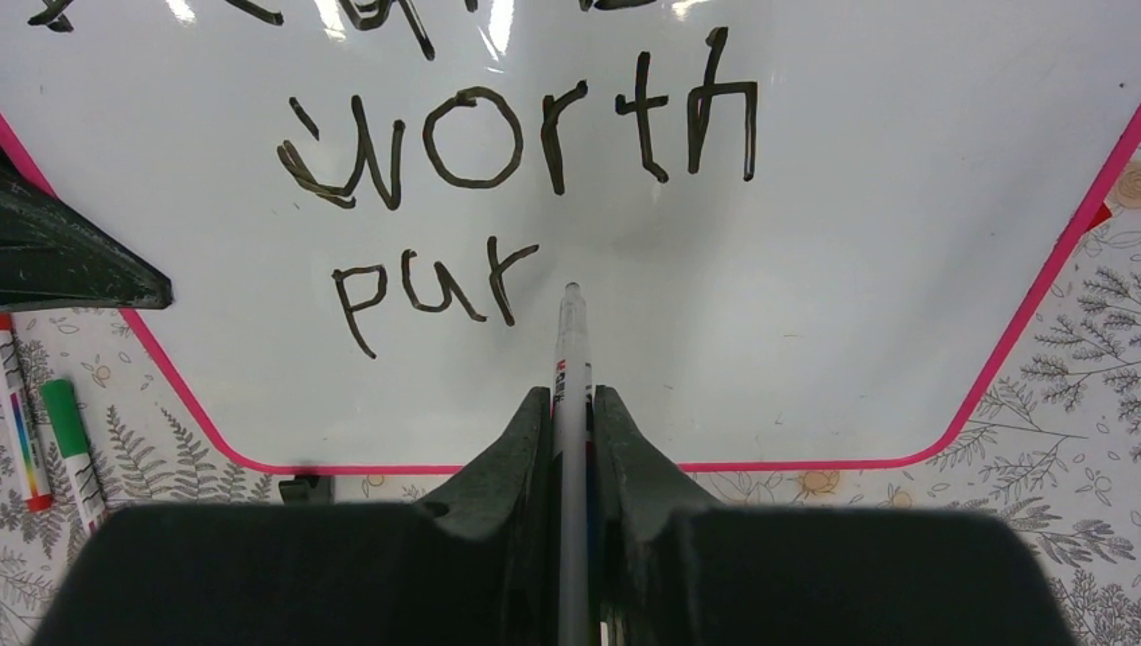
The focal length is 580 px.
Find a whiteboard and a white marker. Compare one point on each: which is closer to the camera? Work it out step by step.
Whiteboard: at (806, 292), depth ~ 21.5 cm
White marker: at (572, 353), depth ~ 15.2 cm
Compare the depths: 15.2 < 21.5
Answer: white marker
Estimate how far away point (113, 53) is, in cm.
16.5
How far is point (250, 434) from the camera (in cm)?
27.2
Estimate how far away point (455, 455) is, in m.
0.281
